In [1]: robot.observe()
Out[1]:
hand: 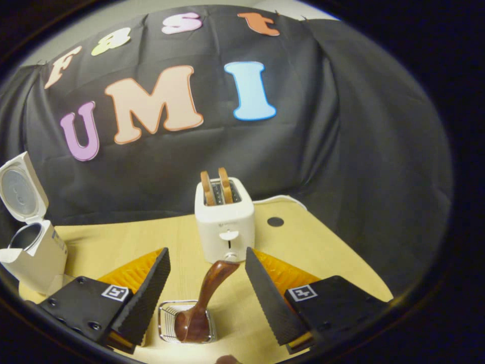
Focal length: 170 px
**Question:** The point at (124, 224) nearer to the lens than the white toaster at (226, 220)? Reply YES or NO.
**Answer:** NO.

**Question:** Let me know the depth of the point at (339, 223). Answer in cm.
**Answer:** 75.4

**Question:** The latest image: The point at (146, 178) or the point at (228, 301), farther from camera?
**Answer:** point at (146, 178)

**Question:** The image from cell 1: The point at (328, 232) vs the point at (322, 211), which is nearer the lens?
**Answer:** point at (328, 232)

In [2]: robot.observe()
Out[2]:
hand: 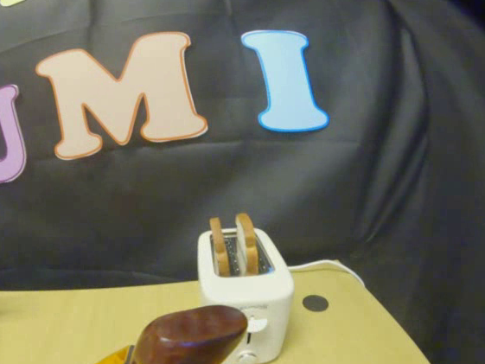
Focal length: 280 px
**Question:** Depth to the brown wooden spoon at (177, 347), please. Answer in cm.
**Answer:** 6.4

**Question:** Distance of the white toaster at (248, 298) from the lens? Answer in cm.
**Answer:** 30.8

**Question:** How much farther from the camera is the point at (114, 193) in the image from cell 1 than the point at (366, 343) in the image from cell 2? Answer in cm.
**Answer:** 20.5

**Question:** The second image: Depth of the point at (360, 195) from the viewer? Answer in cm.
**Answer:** 74.1

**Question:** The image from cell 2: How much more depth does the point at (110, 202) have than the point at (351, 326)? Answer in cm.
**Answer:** 22.7

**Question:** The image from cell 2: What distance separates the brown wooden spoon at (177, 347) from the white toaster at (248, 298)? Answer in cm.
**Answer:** 26.7

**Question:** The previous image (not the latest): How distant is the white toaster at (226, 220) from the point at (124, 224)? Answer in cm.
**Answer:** 48.1

